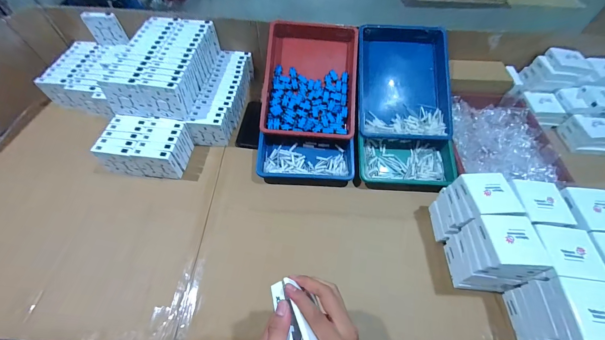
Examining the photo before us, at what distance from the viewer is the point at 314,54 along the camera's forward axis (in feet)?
2.31

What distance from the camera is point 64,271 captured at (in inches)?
20.32

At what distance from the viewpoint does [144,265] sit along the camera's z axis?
1.779 ft

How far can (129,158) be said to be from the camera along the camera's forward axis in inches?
22.78

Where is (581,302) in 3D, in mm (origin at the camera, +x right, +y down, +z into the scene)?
(406, 193, 374)

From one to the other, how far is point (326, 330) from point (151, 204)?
507 mm

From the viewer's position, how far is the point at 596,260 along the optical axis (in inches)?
15.89

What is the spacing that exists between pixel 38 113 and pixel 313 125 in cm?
79.5

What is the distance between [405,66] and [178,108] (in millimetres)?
606

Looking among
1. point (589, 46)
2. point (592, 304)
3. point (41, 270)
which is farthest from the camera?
point (589, 46)

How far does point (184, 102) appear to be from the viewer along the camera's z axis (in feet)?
2.00

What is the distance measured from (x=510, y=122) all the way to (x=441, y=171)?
0.28m

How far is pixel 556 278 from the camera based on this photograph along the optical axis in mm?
398

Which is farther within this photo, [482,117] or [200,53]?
[482,117]

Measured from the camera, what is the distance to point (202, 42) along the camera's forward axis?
2.181ft

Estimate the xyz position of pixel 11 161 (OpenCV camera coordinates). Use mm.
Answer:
(-765, -22, 675)

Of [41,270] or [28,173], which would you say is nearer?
[41,270]

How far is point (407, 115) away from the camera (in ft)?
2.25

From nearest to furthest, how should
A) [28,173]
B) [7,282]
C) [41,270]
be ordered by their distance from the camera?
1. [41,270]
2. [7,282]
3. [28,173]

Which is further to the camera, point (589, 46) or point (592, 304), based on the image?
point (589, 46)

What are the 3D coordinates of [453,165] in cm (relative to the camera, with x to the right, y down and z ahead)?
(37.2, -1.1, 63.6)

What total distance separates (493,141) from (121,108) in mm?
946

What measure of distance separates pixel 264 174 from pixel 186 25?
460 millimetres
